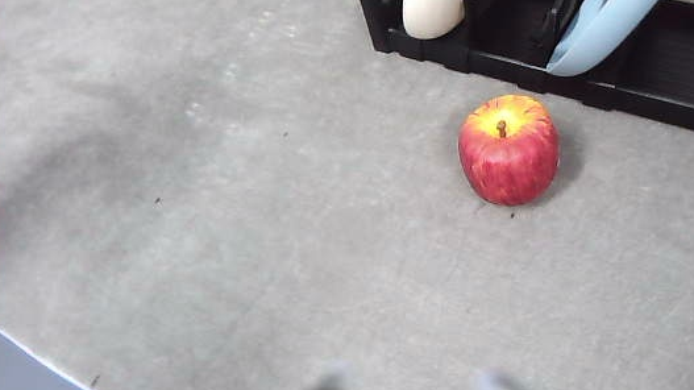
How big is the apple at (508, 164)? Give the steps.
Physical size ≈ 7.5 cm
Opposite edges: (508, 95), (508, 204)
Size in the image = 204 - 95 = 109 px
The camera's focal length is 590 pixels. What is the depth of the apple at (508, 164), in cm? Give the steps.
Depth = focal length * physical size / size in the image = 590 * 7.5 / 109 = 40.6 cm
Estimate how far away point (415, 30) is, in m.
0.479
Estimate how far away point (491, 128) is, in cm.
40.2
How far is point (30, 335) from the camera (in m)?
0.464
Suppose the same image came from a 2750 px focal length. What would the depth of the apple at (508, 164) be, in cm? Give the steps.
Depth = focal length * physical size / size in the image = 2750 * 7.5 / 109 = 189.2 cm
